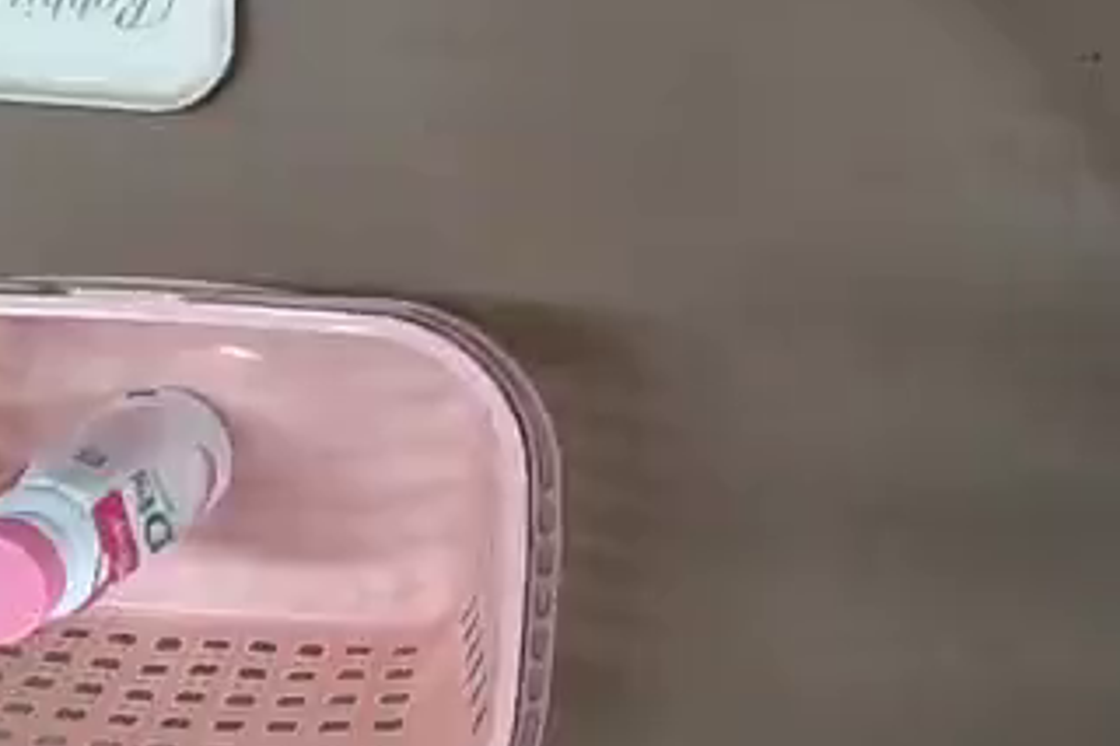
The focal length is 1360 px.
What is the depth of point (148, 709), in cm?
56.8
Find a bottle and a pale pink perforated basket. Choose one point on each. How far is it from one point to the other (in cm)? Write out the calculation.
Bottle: at (99, 506), depth ≈ 48.2 cm
Pale pink perforated basket: at (316, 674), depth ≈ 60.5 cm
Difference in the image plane ≈ 10.4 cm
Depth difference = 60.5 - 48.2 = 12.3 cm
Distance = √(difference in the image plane² + depth difference²) = √(10.4² + 12.3²) = 16.1 cm
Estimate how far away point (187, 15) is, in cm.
60.4
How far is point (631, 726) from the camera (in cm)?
65.8
